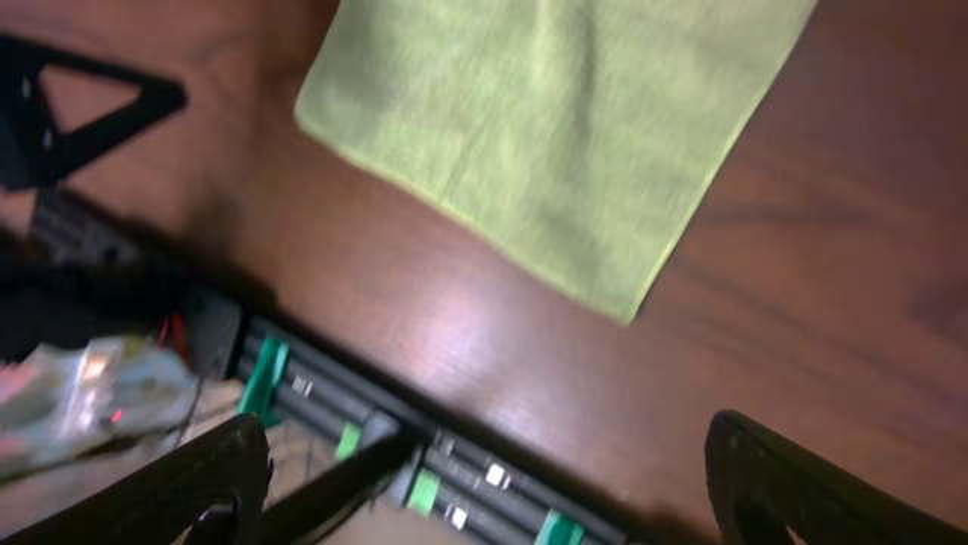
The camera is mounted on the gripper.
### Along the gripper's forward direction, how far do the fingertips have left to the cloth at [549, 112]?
roughly 24.6 centimetres

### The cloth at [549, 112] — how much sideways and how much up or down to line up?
right: 4.2 centimetres, up: 3.4 centimetres

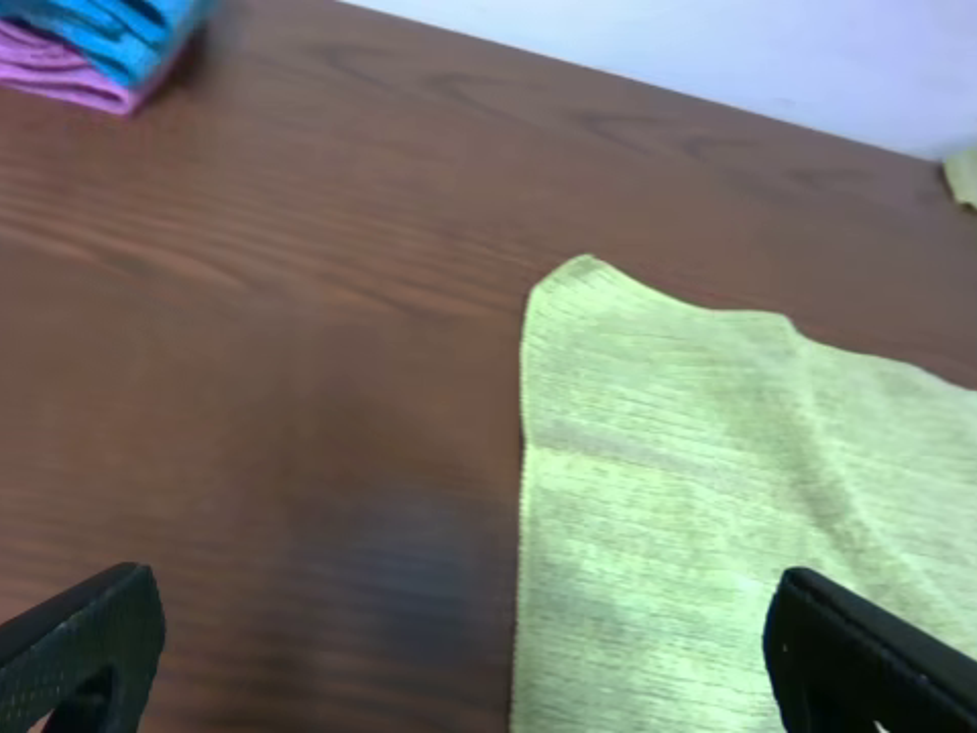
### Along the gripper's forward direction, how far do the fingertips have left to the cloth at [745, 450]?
roughly 19.5 centimetres

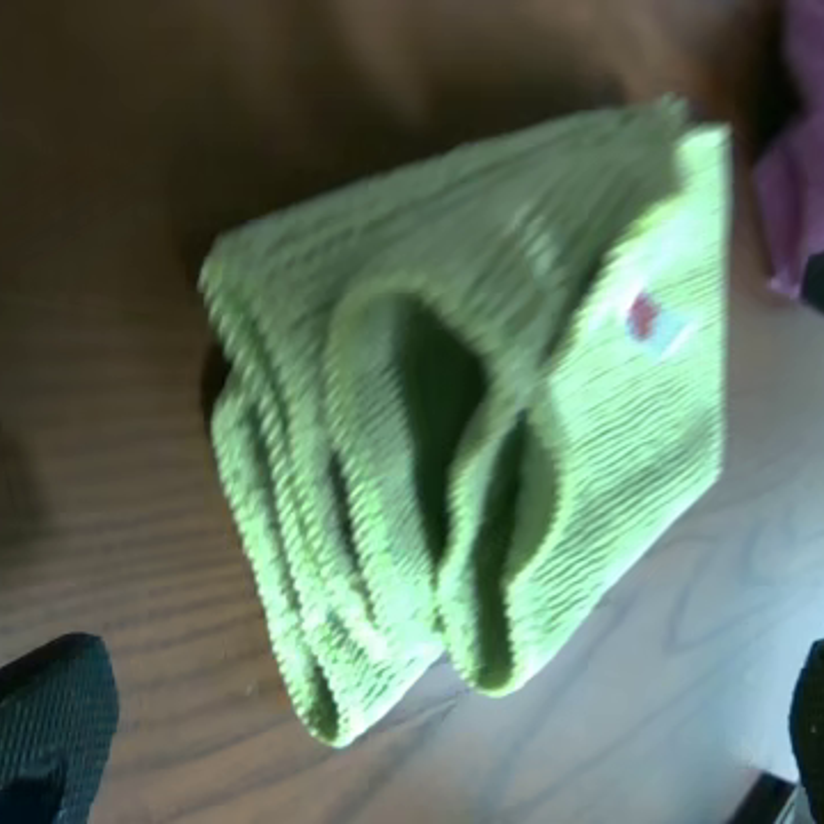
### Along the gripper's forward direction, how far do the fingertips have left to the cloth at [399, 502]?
roughly 3.7 centimetres

